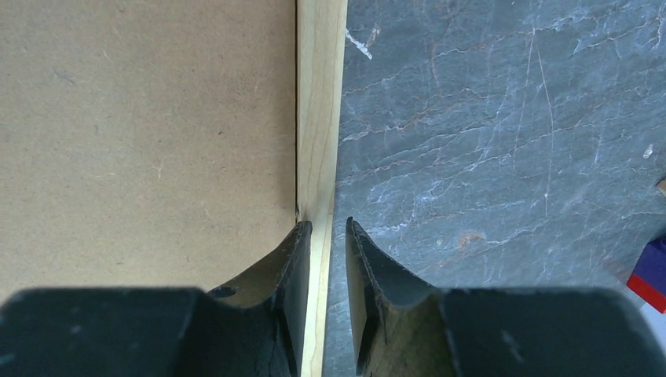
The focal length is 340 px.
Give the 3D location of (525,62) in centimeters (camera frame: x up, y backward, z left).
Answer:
(5.9, -15.5, -8.9)

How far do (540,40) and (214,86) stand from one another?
142 millimetres

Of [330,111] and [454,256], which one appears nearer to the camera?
[330,111]

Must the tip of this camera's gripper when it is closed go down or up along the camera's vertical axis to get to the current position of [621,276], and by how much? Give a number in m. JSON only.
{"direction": "down", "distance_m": 0.061}

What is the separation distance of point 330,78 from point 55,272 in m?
0.140

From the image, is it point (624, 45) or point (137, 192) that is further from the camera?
point (624, 45)

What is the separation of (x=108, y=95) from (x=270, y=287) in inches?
3.44

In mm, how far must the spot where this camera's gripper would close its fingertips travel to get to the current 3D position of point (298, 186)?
22

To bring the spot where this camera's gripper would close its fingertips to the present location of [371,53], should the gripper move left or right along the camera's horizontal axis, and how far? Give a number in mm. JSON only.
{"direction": "right", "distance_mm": 18}

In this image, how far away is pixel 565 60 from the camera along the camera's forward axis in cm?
16.0

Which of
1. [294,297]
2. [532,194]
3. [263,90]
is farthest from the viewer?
[532,194]

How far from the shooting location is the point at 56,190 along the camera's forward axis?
0.124 m

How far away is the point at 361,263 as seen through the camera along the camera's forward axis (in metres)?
0.095

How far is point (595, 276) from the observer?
289 millimetres

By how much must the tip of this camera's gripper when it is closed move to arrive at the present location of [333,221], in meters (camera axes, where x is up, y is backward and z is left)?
(0.000, -0.029, -0.003)

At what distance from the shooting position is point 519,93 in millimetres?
163

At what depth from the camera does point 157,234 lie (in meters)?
0.145

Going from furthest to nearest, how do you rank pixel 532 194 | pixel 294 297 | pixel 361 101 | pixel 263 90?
pixel 532 194 → pixel 361 101 → pixel 263 90 → pixel 294 297

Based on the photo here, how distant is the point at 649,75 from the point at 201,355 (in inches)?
9.64

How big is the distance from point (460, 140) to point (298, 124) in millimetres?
86

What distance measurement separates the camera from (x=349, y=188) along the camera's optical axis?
6.63 inches

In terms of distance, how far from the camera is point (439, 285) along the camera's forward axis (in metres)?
0.234

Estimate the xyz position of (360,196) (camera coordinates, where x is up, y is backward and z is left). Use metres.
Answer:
(-0.003, -0.173, -0.015)

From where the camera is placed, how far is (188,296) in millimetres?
33

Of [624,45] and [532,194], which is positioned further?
[532,194]

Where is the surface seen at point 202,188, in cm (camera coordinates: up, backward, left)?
(0.1, -13.9, 5.3)
